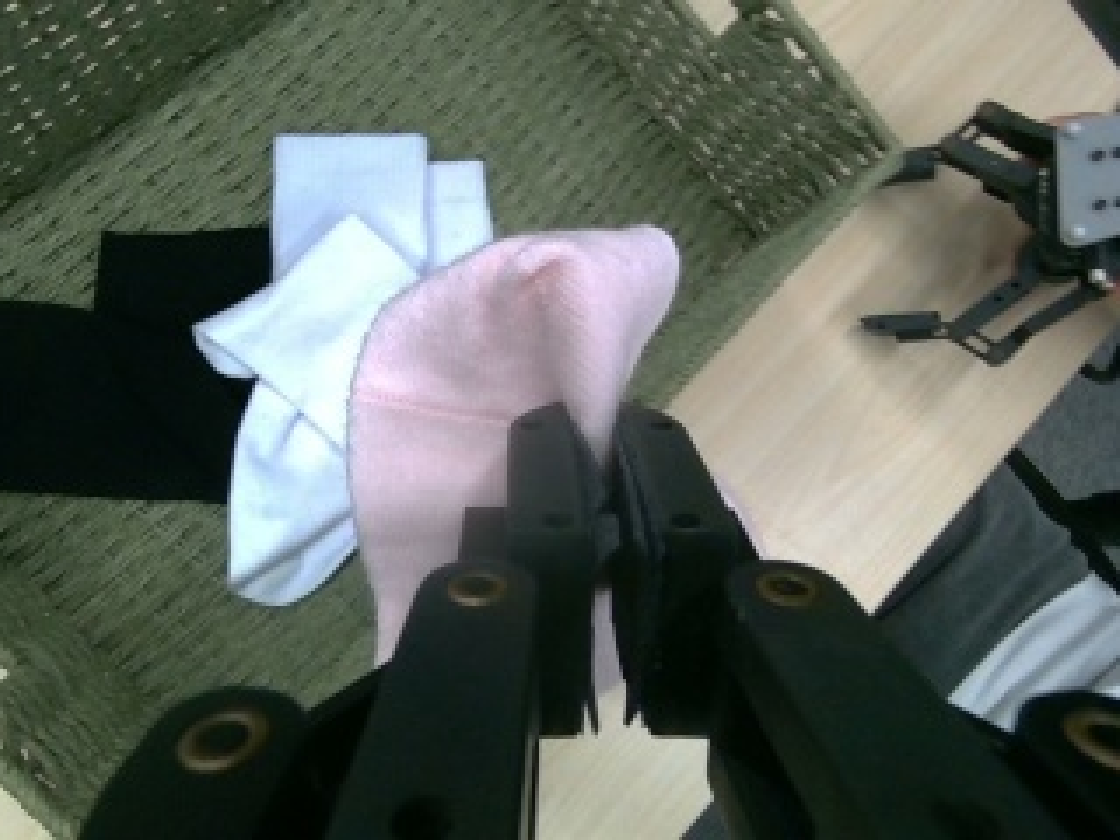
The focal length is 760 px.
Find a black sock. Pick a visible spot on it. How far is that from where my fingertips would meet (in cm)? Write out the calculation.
Where the fingertips would meet: pixel (583, 470), depth ≈ 11.4 cm
Black sock: pixel (75, 397), depth ≈ 32.0 cm
Ahead = object depth − fingertip depth = 32.0 − 11.4 = 20.6 cm
Right of the fingertips ≈ -19.8 cm
Down from the fingertips ≈ -1.7 cm
Distance = √(ahead² + right² + down²) = √(20.6² + (-19.8)² + (-1.7)²) = 28.6 cm
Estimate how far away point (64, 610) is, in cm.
32.6
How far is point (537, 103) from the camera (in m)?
0.39
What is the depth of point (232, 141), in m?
0.35
